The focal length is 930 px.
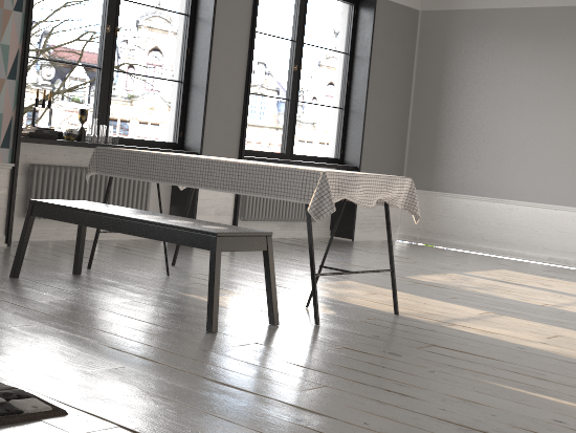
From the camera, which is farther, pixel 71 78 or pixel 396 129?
pixel 71 78

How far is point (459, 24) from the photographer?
1005cm

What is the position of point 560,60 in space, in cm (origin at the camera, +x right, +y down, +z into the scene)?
(278, -159, 925)

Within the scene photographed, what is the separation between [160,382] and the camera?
337 centimetres

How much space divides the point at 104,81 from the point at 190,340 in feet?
12.8

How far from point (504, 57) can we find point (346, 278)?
4.11m

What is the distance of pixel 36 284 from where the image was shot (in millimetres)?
5235

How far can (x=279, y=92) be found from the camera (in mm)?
54293

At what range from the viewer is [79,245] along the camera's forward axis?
18.6 ft

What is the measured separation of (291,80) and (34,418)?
6727mm

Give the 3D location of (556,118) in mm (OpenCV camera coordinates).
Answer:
(2736, -990, 9282)

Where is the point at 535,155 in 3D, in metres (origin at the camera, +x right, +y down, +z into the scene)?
(2.55, -0.63, 9.43)

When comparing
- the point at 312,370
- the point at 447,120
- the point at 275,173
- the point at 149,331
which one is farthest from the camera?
the point at 447,120

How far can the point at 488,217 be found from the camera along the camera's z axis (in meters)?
9.79

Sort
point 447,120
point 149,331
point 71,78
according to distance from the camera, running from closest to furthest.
point 149,331 < point 447,120 < point 71,78

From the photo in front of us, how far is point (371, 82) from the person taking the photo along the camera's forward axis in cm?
985

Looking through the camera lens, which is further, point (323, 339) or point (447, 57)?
point (447, 57)

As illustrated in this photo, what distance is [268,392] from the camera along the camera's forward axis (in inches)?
132

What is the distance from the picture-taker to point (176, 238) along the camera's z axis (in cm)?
454

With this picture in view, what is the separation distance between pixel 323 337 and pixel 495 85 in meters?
6.00

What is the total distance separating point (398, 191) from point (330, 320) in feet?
2.73

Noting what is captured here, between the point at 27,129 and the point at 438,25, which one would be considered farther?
the point at 438,25

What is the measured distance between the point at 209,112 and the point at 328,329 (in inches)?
153
